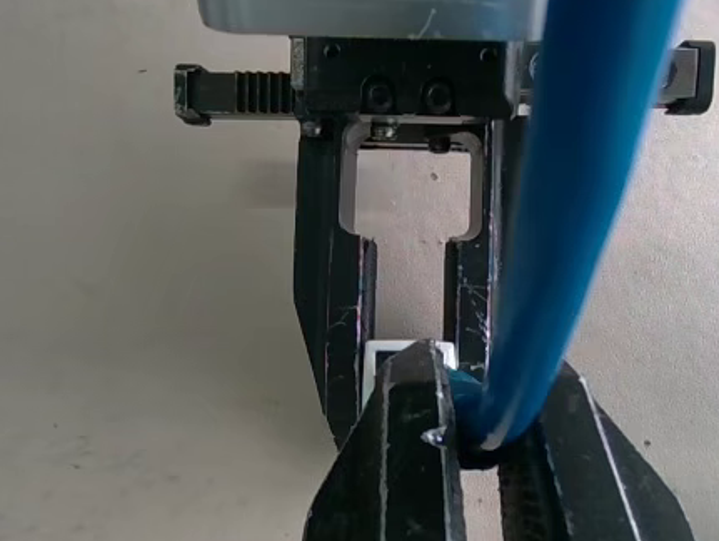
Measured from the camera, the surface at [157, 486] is 15 cm away.
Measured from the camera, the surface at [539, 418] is 7 cm away.
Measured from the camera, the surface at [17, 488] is 15 cm away.
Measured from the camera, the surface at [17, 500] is 15 cm away.
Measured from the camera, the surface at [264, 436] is 15 cm away.
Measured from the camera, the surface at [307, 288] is 13 cm away.
